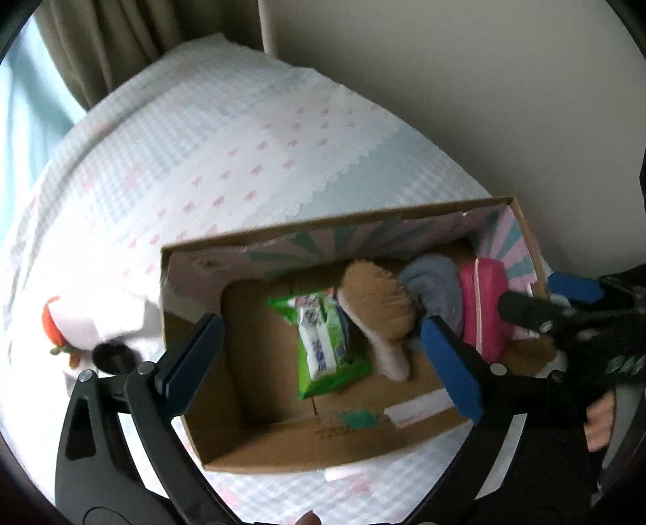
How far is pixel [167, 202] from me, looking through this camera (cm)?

26.6

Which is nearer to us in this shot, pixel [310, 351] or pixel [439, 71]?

pixel [310, 351]

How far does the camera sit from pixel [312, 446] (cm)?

13.7

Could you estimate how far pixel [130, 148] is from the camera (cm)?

28.8

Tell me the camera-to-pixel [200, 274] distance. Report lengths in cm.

18.7

